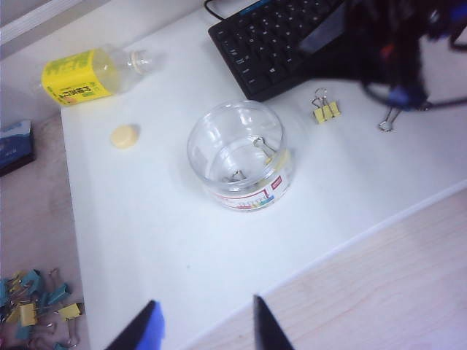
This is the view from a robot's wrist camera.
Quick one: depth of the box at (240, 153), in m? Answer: Looks like 0.392 m.
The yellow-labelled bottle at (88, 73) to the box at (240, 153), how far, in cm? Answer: About 25.0 cm apart.
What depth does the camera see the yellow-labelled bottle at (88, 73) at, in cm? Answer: About 46.2 cm from the camera.
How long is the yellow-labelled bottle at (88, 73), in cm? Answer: Best guess, 17.6 cm.
